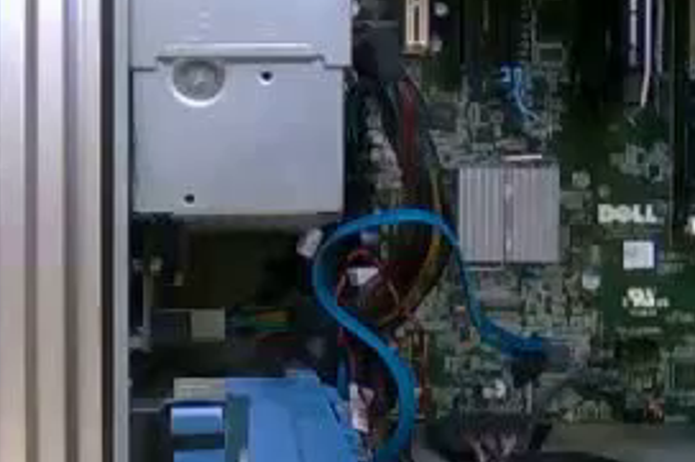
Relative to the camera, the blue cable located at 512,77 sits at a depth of 17 in.
